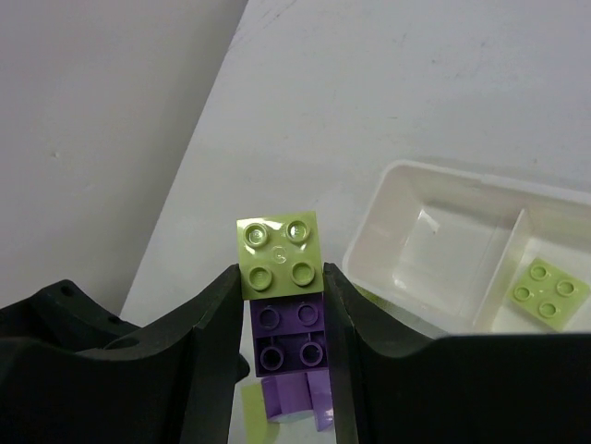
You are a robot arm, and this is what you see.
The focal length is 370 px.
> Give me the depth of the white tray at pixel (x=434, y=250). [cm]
~29.4 centimetres
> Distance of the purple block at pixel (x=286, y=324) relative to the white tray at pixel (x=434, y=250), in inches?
~7.4 inches
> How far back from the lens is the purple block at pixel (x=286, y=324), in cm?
~14.6 centimetres
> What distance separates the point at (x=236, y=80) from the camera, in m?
~0.603 metres
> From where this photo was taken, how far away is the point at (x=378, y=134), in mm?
~371 millimetres
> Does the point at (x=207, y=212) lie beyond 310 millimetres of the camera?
Yes
